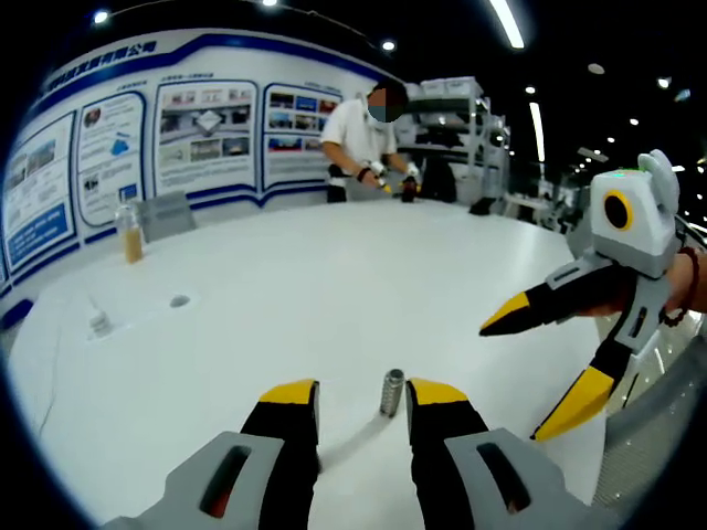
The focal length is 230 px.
Looking at the point at [246, 99] and the point at [338, 71], the camera sits closer to the point at [246, 99].
Looking at the point at [431, 203] and the point at [431, 198], the camera sits closer to the point at [431, 203].
Looking at the point at [327, 87] and the point at [256, 371], the camera sits closer to the point at [256, 371].
The point at [246, 99] and the point at [338, 71] are 1.18 meters apart.
